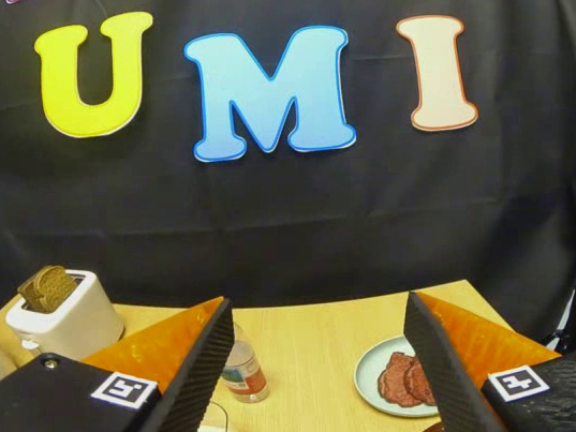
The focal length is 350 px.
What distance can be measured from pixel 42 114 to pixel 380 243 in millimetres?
893

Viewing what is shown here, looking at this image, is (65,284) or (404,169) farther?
(404,169)

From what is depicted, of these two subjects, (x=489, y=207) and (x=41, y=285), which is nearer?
(x=41, y=285)

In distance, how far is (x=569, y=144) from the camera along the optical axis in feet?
2.148

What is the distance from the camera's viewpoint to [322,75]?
2.185 ft

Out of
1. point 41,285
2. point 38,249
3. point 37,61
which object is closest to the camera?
point 41,285

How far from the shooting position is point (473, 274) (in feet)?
2.539

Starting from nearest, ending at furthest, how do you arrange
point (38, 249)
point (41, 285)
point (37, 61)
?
point (41, 285), point (37, 61), point (38, 249)

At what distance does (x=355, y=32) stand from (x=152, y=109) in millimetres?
488

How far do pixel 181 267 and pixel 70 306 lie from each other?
33.8 centimetres

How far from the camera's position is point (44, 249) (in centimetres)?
77.5

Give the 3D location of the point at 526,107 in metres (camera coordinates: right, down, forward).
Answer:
(0.582, -0.275, 0.655)

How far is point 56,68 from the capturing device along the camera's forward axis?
0.622 m

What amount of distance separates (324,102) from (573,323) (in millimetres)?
980

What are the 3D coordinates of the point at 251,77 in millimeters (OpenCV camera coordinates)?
(-81, -324, 666)

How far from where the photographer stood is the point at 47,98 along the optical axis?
0.643 metres

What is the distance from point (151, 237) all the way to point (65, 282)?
276 mm

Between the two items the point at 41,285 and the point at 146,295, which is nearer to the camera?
the point at 41,285

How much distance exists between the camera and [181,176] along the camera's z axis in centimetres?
72.7

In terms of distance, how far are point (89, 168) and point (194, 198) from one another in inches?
10.88

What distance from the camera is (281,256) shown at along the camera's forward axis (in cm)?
78.3

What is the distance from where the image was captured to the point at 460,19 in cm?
61.6

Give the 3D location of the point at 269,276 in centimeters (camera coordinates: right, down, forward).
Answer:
(-4.3, 16.1, 80.0)
